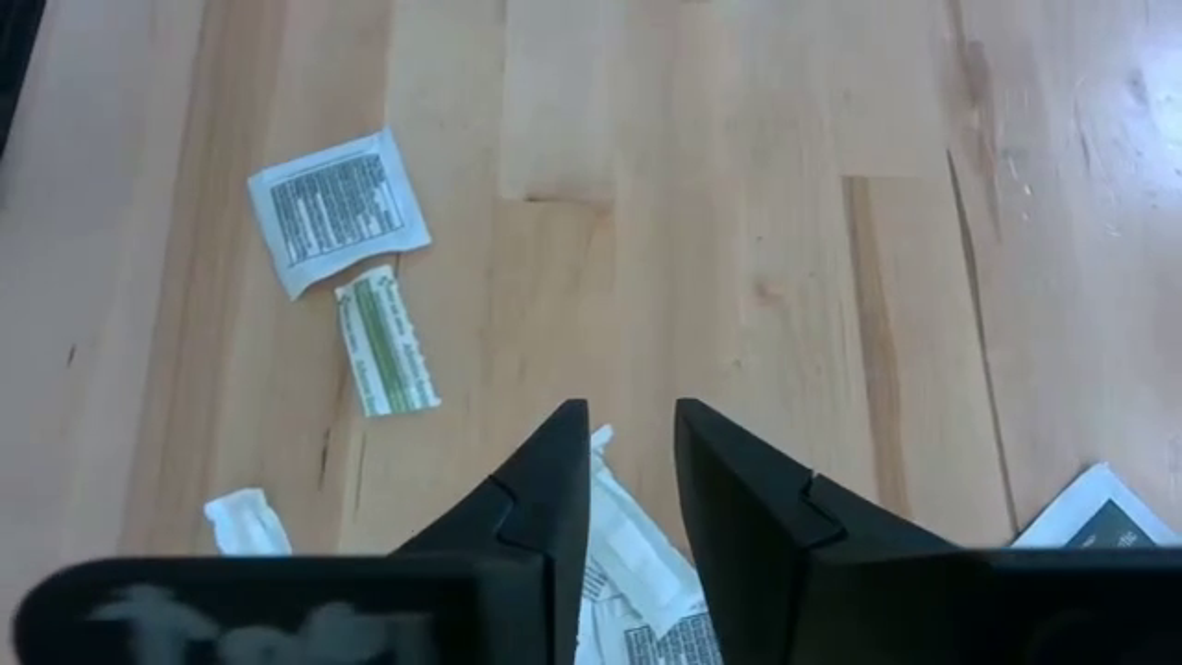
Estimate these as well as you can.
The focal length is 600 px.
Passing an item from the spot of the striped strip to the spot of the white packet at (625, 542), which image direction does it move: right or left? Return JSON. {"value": "right"}
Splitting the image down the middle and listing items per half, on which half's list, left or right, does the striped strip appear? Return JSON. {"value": "left"}
